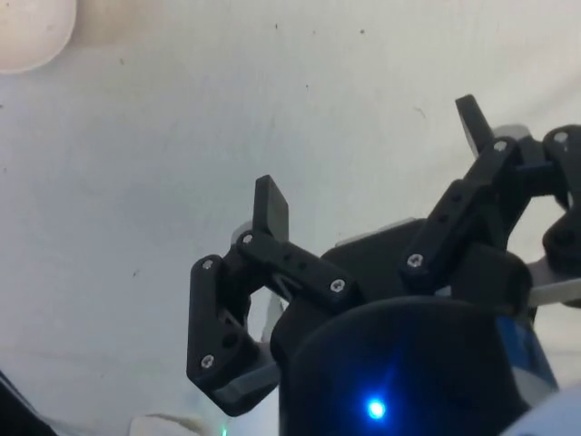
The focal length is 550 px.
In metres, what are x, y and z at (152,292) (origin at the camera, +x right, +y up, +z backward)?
(-0.159, -0.073, -0.633)

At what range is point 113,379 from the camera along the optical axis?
0.75 m

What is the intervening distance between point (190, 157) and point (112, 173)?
2.98 inches

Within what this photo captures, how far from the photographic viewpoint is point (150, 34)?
43.2 centimetres

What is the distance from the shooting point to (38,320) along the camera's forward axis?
0.66m

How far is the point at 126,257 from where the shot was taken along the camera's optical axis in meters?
0.59

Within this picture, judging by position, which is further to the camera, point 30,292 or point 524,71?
point 30,292

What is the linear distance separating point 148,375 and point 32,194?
1.053 feet

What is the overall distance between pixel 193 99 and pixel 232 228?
152 mm

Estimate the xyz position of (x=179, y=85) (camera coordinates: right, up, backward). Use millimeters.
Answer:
(-94, 118, -461)

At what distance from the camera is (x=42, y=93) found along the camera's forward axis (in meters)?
0.46

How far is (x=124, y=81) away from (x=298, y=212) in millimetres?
206

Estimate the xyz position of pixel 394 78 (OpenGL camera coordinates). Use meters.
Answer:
(0.086, 0.125, -0.465)

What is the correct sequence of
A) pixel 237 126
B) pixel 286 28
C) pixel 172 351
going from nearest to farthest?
pixel 286 28
pixel 237 126
pixel 172 351

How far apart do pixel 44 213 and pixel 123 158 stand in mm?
109

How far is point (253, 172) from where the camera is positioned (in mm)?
524

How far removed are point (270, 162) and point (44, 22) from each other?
21.4 cm

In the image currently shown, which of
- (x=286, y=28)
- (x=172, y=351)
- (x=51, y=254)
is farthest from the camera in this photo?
(x=172, y=351)

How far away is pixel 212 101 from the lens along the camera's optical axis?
472mm

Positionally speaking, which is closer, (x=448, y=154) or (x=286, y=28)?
(x=286, y=28)

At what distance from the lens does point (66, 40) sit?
41.7 centimetres

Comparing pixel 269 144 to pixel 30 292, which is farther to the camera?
pixel 30 292

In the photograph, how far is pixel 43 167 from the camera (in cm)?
51.1
